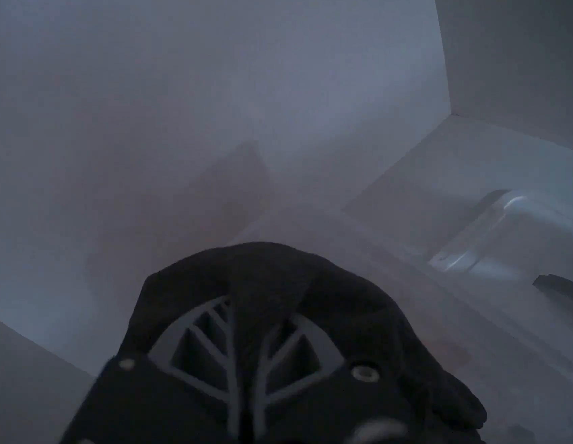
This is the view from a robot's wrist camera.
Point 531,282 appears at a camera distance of 457 millimeters.
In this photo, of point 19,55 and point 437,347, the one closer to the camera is point 19,55.
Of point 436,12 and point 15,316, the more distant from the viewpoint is point 436,12.
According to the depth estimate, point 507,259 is 496 millimeters from the camera.
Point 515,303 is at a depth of 448 millimeters.
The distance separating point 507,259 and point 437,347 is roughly 177 millimeters.
